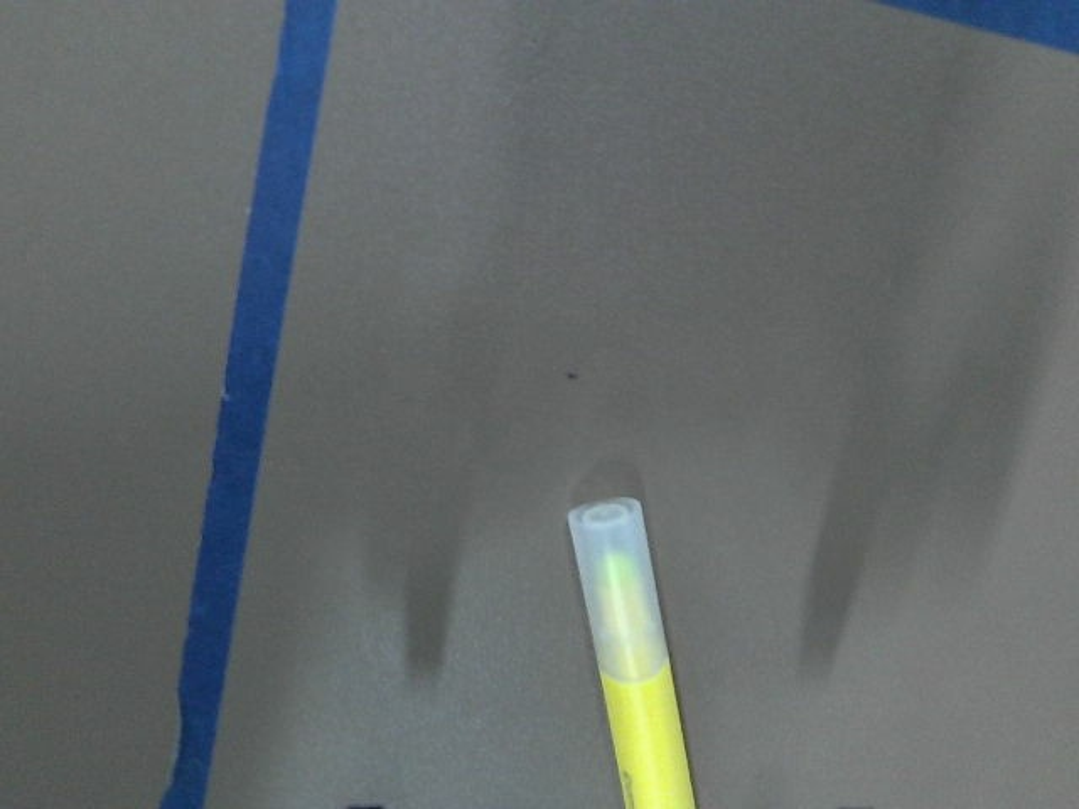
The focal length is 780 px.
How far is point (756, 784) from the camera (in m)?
0.19
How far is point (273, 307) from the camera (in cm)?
16.2
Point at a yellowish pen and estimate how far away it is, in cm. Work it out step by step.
Pixel: (609, 526)
Endpoints: (598, 663), (666, 651)
Apparent span = sqrt((666 - 598)^2 + (663 - 651)^2) = 69 px
True span ≈ 1.5 cm
Depth = focal length * true span / apparent span = 780 * 1.5 / 69 = 17.0 cm
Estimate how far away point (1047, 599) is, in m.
0.18
